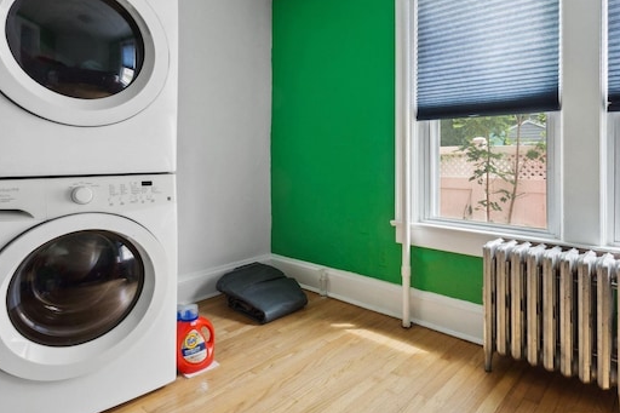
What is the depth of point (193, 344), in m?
1.735
